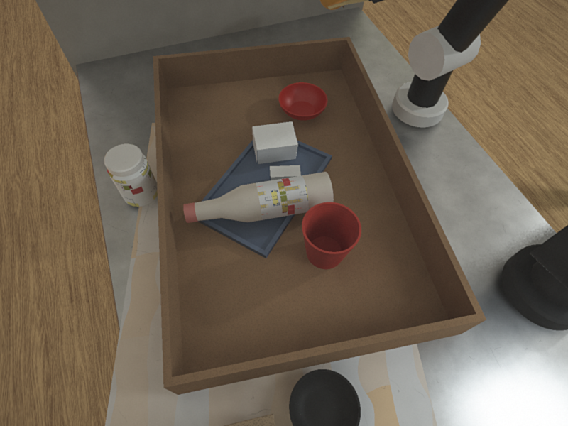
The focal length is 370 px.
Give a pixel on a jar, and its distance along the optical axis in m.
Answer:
[131, 175], 0.563 m

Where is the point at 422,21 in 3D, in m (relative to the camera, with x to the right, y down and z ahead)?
(0.933, -1.292, 2.508)

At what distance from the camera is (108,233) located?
602 mm

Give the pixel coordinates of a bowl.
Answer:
(302, 101)

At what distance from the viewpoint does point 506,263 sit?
58.4 centimetres

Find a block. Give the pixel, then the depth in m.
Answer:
(275,143), 0.644 m

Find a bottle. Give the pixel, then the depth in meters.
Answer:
[265,199], 0.566 meters

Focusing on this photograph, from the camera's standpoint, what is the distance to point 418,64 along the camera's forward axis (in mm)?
660

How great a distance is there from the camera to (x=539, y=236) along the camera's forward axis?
622 mm

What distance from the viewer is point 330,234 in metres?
0.596

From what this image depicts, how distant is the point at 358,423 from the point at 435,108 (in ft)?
1.881

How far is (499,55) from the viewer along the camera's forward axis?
2.336 meters

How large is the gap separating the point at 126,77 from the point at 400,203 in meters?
0.629

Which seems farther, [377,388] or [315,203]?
[315,203]

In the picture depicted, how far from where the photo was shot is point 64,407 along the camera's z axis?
4.116 feet

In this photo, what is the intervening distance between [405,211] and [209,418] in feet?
1.400

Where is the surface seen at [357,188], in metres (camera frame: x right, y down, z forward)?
(0.131, -0.044, 0.660)

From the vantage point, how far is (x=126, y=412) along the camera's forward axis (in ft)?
1.542

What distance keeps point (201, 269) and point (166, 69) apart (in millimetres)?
426

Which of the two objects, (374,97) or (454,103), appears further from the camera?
(454,103)
